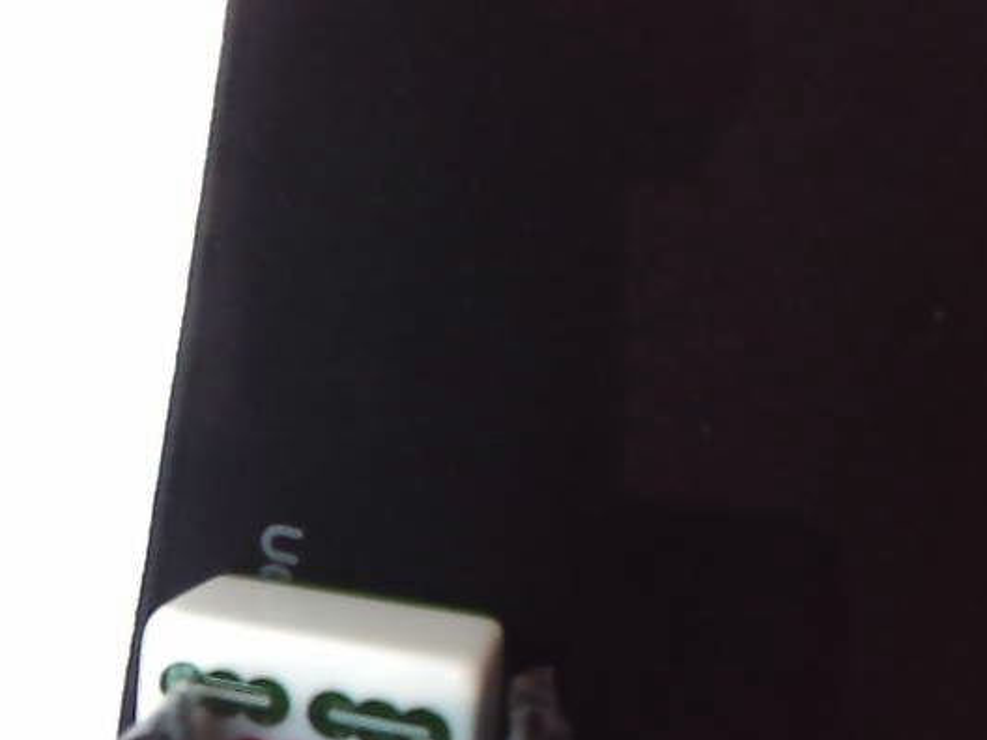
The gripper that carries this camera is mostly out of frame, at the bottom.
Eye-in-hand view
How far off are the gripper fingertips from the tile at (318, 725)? 6 millimeters
